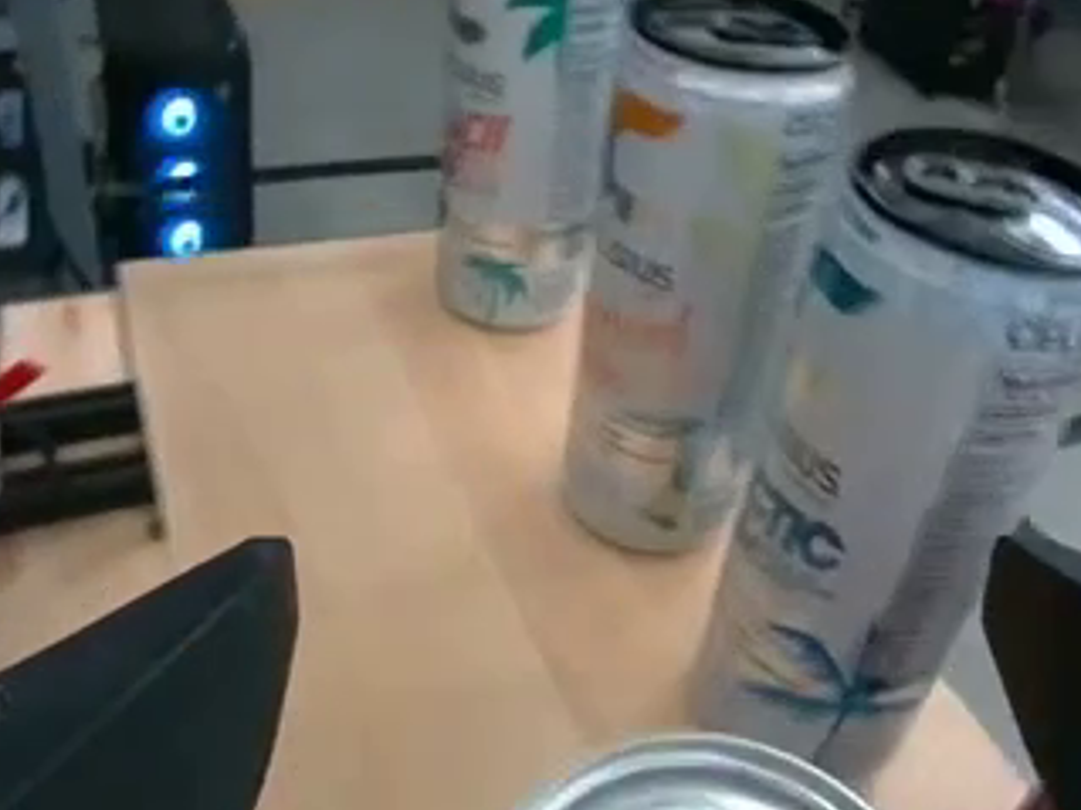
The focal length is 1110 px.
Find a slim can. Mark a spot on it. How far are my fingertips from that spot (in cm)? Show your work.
Where the fingertips would meet: at (668, 590), depth ~ 10.9 cm
Slim can: at (970, 255), depth ~ 18.4 cm
Forward = object depth - fingertip depth = 18.4 - 10.9 = 7.5 cm
Right of the fingertips ~ 5.8 cm
Down from the fingertips ~ -4.3 cm
Total distance = sqrt(forward**2 + right**2 + down**2) = sqrt(7.5**2 + 5.8**2 + (-4.3)**2) = 10.4 cm
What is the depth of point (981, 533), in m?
0.21
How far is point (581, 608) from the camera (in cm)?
31.7
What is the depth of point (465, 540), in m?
0.33
